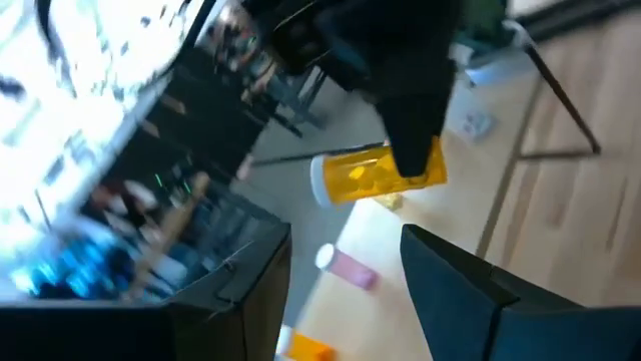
The sideways correction needed to align the end effector with the white-capped orange bottle @ (355, 175) is 0.006 m right.
The separation between the fingertips and the pink bottle @ (335, 262) measures 0.209 m.
The forward distance from the fingertips along the tool axis to the white-capped orange bottle @ (355, 175) is 0.063 m.
